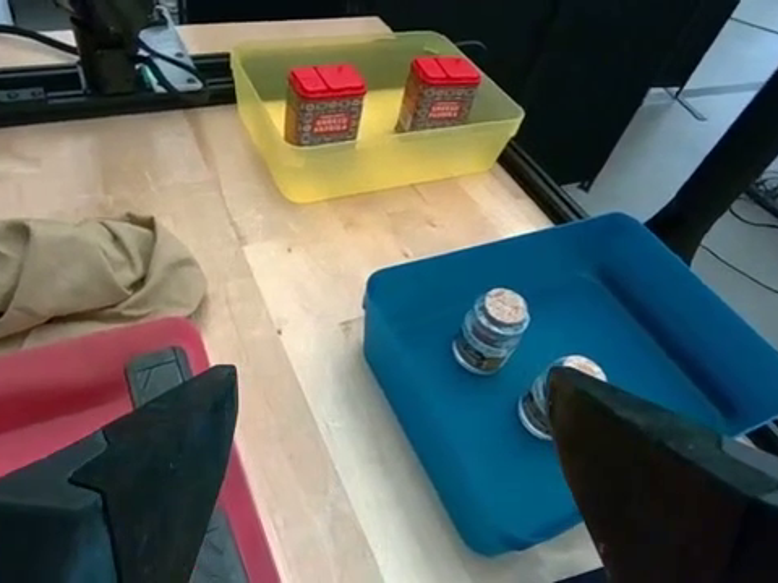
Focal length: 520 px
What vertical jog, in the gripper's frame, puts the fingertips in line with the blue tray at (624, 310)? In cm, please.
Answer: 11.5cm down
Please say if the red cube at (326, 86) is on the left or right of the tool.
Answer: left
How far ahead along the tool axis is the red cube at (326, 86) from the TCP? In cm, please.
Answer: 40.2cm
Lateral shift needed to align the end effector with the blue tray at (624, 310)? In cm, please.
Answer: 23.5cm to the right
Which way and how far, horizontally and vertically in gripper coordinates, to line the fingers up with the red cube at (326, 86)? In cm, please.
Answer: 2.3cm to the left, then 6.6cm up
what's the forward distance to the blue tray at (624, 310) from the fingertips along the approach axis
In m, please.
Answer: 0.322m
